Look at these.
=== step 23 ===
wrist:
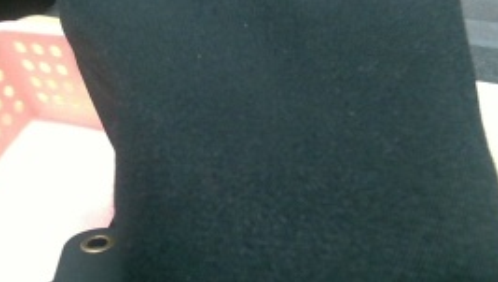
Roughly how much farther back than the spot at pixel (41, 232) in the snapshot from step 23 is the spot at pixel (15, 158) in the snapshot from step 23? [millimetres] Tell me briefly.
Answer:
Looks like 44 mm.
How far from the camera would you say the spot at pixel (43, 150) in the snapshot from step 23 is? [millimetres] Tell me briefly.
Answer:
Roughly 311 mm from the viewpoint.
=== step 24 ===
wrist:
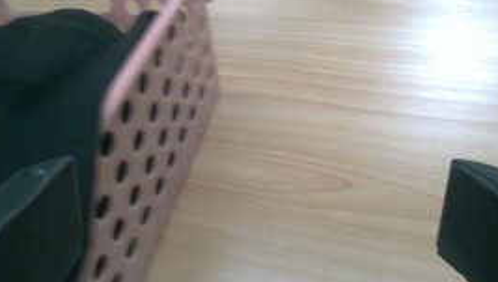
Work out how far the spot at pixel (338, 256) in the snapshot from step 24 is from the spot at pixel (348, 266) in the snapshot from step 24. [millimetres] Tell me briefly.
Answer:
Estimated: 5 mm.
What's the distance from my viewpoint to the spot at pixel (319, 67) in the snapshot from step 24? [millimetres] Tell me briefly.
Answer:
Around 248 mm.
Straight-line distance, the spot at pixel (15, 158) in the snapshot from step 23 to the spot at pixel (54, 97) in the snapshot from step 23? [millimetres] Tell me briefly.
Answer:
Roughly 56 mm in a straight line.
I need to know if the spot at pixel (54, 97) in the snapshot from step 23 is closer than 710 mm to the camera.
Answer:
yep
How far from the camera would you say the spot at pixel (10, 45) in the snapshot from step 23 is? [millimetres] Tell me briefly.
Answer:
It's 291 mm away.
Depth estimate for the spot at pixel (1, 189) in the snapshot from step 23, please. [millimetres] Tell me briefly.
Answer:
Depth: 286 mm.
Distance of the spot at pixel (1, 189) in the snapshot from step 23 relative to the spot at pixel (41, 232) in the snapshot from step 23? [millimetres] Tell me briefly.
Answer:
About 57 mm, straight-line.
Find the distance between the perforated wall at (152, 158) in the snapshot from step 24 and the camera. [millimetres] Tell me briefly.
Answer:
166 mm from the camera.
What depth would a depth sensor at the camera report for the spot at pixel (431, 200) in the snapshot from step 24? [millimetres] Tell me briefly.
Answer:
180 mm from the camera.
